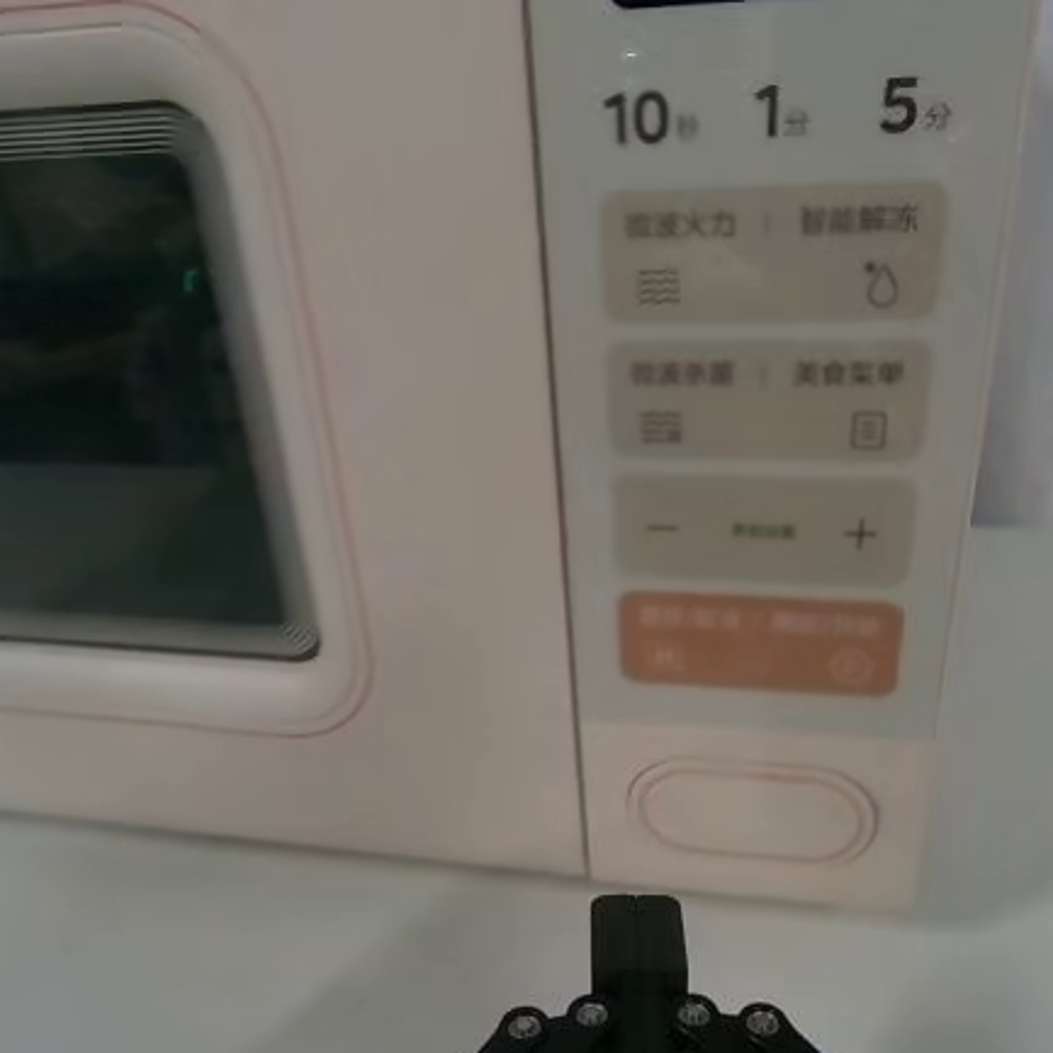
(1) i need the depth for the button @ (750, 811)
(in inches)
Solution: I'd estimate 8.8 in.
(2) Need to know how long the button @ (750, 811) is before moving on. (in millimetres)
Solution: About 57 mm, I think.
